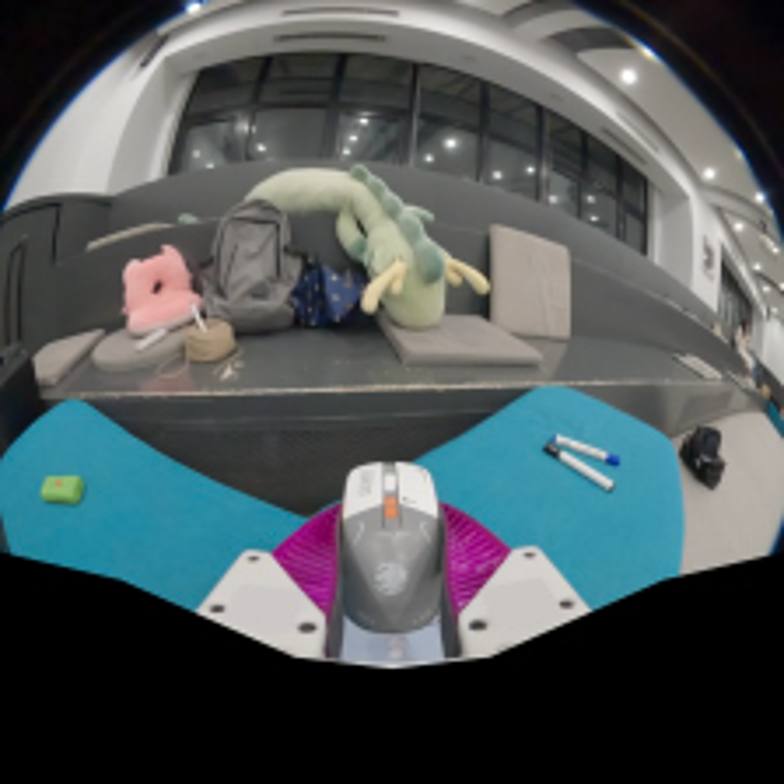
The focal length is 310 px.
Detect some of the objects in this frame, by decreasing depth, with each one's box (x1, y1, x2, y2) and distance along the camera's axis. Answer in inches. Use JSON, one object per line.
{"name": "gray seat cushion", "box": [490, 224, 570, 340], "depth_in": 46.0}
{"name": "gray seat cushion", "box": [378, 315, 542, 364], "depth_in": 36.1}
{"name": "dark blue bag", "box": [290, 259, 368, 329], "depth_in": 36.1}
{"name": "green dragon plush toy", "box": [245, 164, 490, 329], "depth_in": 34.3}
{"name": "gray backpack", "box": [200, 200, 301, 332], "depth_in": 32.4}
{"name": "pink neck pillow", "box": [122, 245, 203, 336], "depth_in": 31.5}

